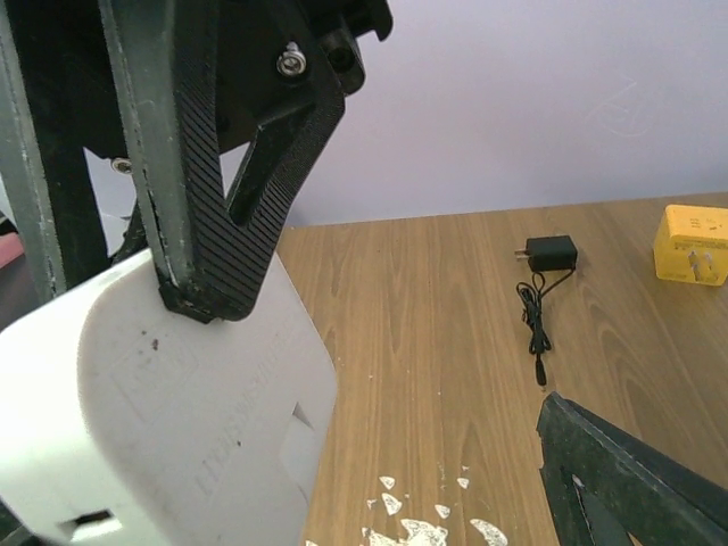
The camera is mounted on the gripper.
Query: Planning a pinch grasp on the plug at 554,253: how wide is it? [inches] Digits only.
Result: 1.6
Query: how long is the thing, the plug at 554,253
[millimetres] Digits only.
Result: 68
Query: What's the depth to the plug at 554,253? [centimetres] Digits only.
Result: 49.6
